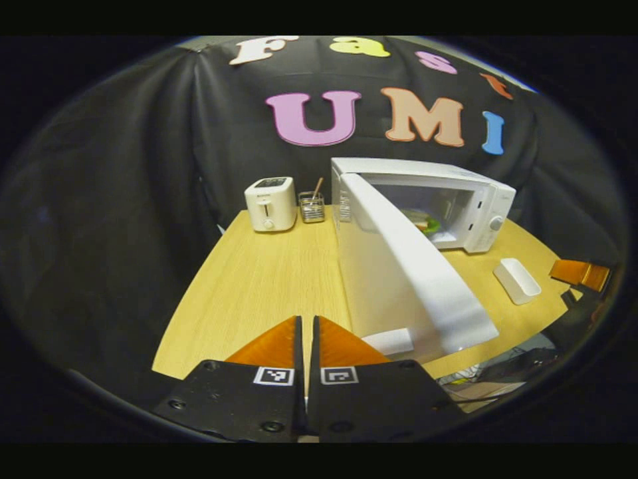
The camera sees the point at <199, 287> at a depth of 409 mm.
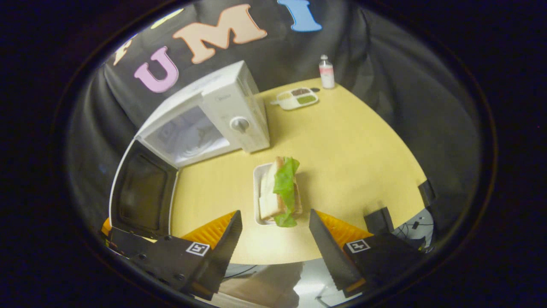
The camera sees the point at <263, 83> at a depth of 584 mm.
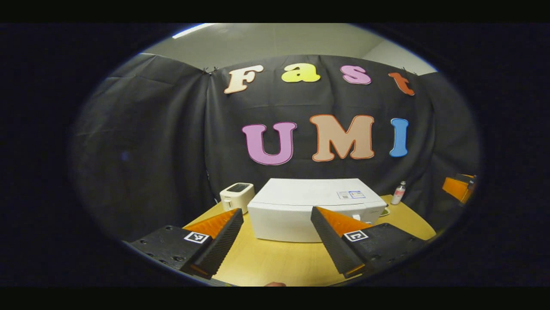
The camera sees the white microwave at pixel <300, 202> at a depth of 371 mm.
